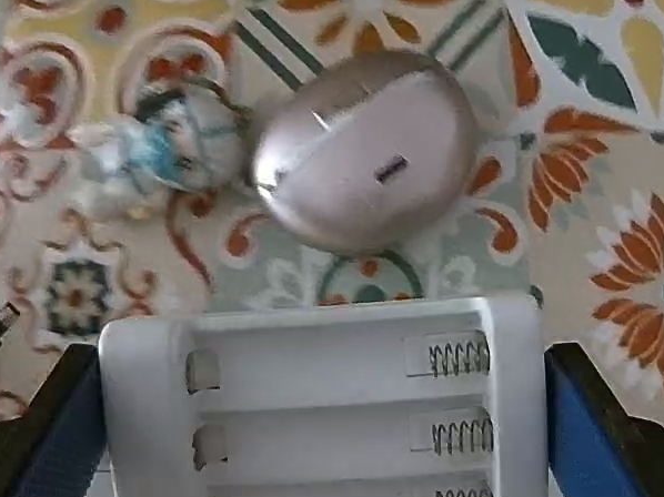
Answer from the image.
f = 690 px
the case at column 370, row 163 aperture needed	6.1 centimetres
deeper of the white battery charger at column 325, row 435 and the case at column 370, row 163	the case
